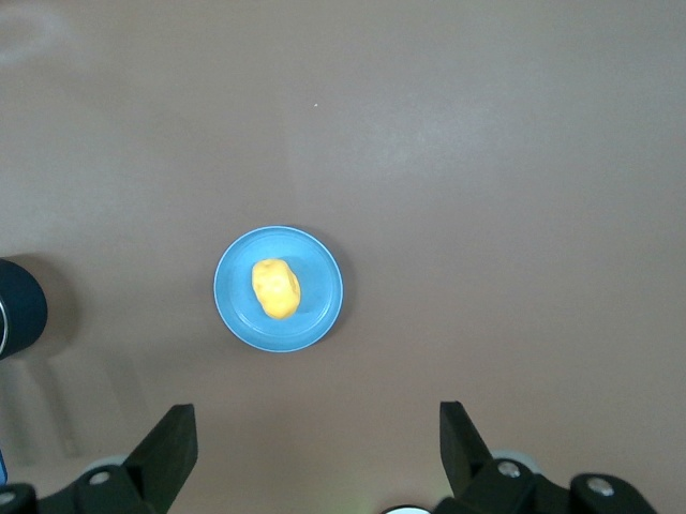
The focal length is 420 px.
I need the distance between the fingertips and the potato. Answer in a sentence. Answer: The fingertips are 43.3 centimetres from the potato.
